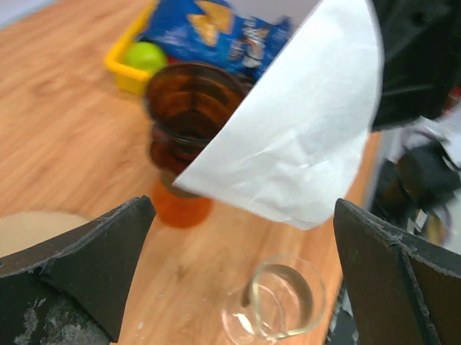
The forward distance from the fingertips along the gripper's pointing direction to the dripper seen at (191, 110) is 198 mm.
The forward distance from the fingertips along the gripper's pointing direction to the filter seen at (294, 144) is 35 mm.
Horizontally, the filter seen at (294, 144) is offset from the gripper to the right.
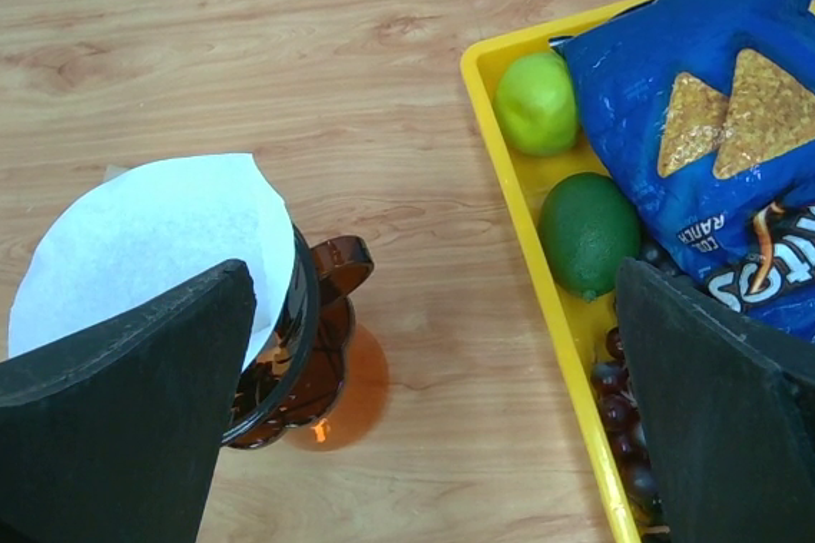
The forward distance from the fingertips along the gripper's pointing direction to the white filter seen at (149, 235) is 51 mm.
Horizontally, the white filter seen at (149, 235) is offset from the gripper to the left.
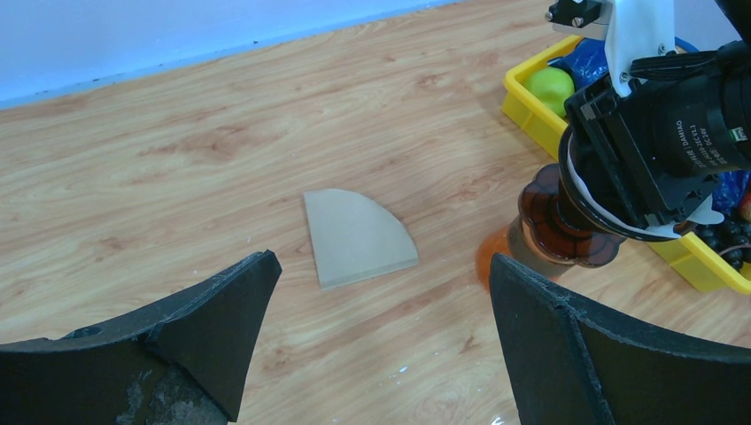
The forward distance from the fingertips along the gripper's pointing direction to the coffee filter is 176 mm.
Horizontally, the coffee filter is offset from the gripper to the left.
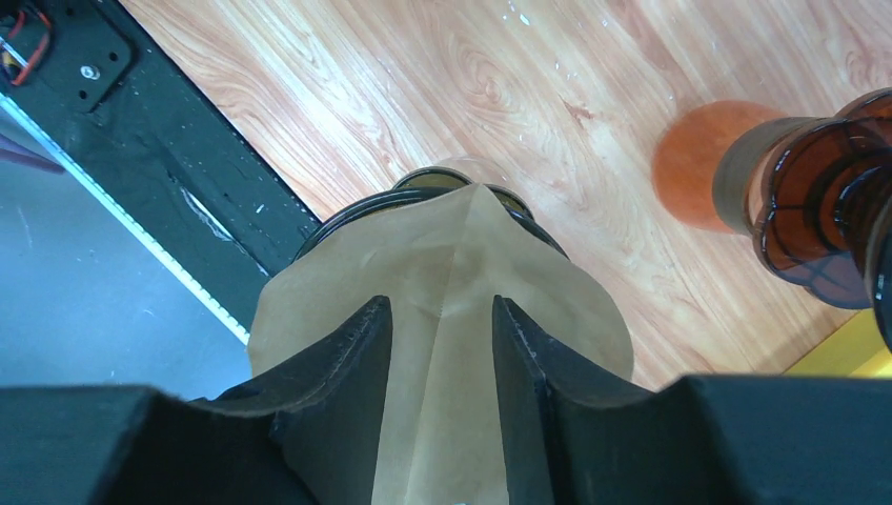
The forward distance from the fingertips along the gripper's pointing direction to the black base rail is 209 mm.
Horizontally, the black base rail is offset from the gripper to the left.
